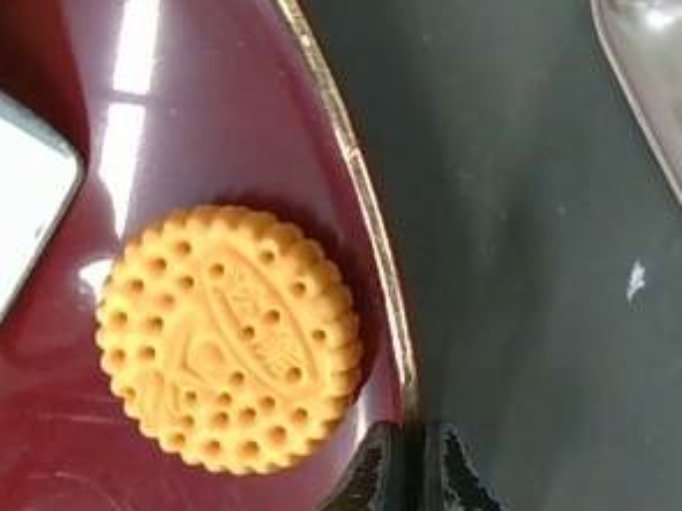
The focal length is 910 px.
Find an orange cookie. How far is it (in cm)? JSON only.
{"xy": [227, 324], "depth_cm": 14.2}
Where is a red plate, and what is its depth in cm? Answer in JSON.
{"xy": [125, 1], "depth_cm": 13.7}
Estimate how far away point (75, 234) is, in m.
0.15
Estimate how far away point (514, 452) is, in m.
0.17
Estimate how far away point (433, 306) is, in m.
0.16
